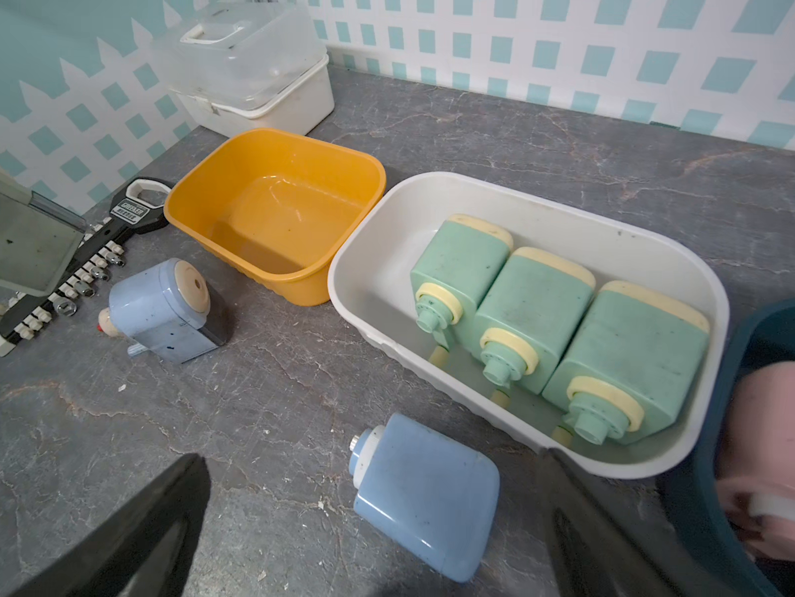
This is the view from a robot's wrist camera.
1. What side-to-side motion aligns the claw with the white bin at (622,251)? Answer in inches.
Right: 7.4 in.
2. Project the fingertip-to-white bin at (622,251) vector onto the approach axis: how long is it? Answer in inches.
6.9 in.
